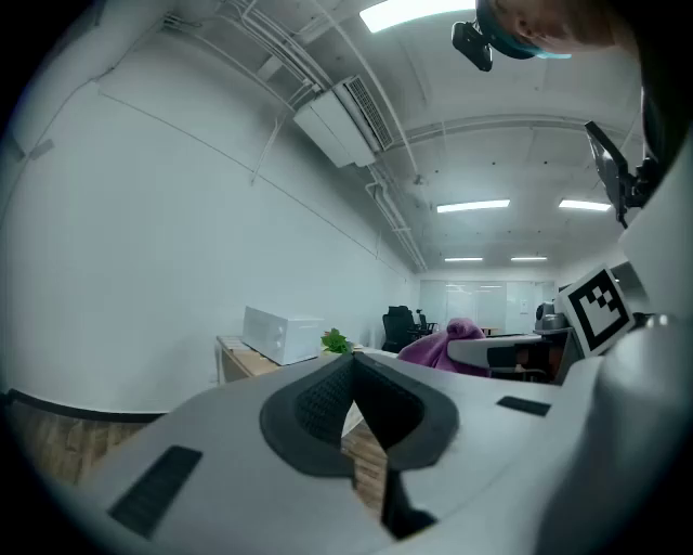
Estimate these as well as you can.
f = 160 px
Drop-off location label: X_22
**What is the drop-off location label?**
The drop-off location label is X_22.

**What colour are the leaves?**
Green

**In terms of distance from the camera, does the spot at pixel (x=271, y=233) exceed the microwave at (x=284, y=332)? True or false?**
True.

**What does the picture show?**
A wide fisheye view from a gripper shows an office-like room with white walls, ceiling lights, a table holding a white box-shaped object, and office chairs in the background.

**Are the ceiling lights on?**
Yes, the ceiling lights are on.

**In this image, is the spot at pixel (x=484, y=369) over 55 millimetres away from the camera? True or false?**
True.

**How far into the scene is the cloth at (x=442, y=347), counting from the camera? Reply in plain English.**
Along the camera's viewing axis, the cloth at (x=442, y=347) is 183 millimetres out.

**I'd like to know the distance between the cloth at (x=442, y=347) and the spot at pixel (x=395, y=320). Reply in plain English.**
Measured in 3D, the distance from the cloth at (x=442, y=347) to the spot at pixel (x=395, y=320) is 2700 millimetres.

